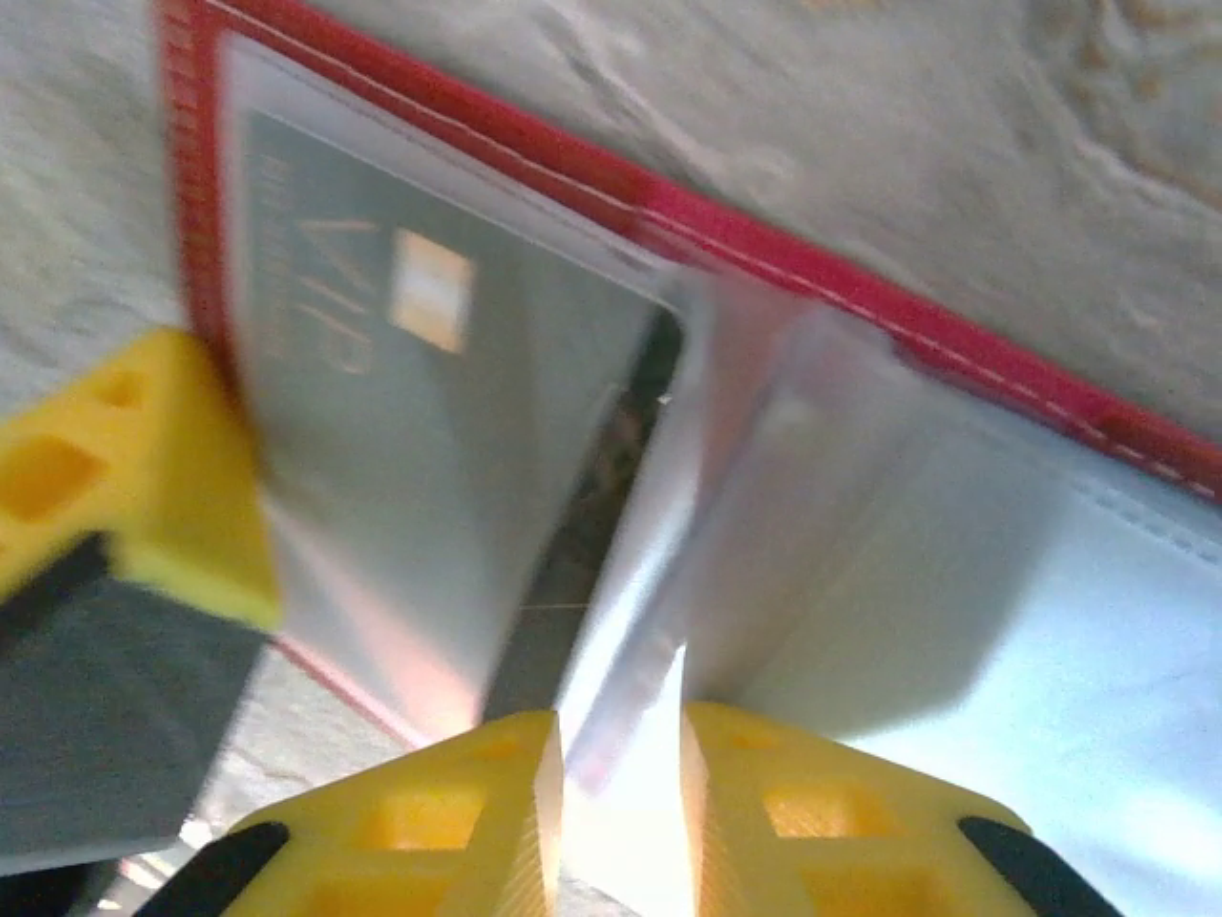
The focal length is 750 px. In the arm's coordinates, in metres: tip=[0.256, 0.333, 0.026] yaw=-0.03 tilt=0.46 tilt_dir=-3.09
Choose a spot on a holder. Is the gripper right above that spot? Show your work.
Holder: pixel (879, 316)
Going straight down, the gripper lands at: (652, 691)
Error right in the picture ≈ 0.022 m
Error up in the picture ≈ 0.055 m
Picture right, in the arm's axes = (cos(yaw), sin(yaw)) = (cos(-0.03), sin(-0.03)) = (1.000, -0.030)
Picture up, in the arm's axes = (-sin(yaw), cos(yaw)) = (0.030, 1.000)
Move = error right · picture right + error up · picture up = 0.022 · (1.000, -0.030) + 0.055 · (0.030, 1.000) = (0.024, 0.054) m
Target = tip + move = (0.256, 0.333) + (0.024, 0.054) = (0.280, 0.387) m
Distance to move = √(0.024² + 0.054²) = 0.059 m
Lined up (within 0.02 m)? 0.059 ≥ 0.02, so no
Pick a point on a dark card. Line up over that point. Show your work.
Dark card: pixel (411, 383)
Going straight down, the gripper lands at: (652, 691)
Error right in the picture ≈ -0.032 m
Error up in the picture ≈ 0.040 m
Picture right, in the arm's axes = (cos(yaw), sin(yaw)) = (cos(-0.03), sin(-0.03)) = (1.000, -0.030)
Picture up, in the arm's axes = (-sin(yaw), cos(yaw)) = (0.030, 1.000)
Move = error right · picture right + error up · picture up = -0.032 · (1.000, -0.030) + 0.040 · (0.030, 1.000) = (-0.031, 0.041) m
Target = tip + move = (0.256, 0.333) + (-0.031, 0.041) = (0.225, 0.374) m
Distance to move = √((-0.031)² + 0.041²) = 0.051 m
Lined up before the move (within 0.02 m)? 0.051 ≥ 0.02, so no
